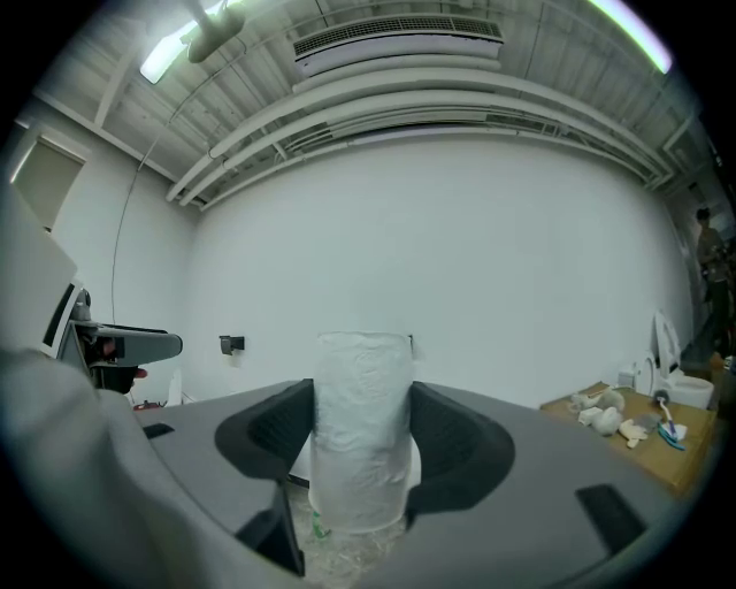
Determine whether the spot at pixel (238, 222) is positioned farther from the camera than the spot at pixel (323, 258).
yes
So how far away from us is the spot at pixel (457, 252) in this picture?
~84.8 centimetres
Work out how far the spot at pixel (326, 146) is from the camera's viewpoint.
~118.4 centimetres
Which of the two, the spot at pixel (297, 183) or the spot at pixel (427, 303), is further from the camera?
the spot at pixel (297, 183)
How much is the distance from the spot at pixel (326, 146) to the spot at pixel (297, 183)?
~41.9 centimetres
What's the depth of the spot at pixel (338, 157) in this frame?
~115.2 centimetres
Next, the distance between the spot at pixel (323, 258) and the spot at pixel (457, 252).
~75.4 centimetres
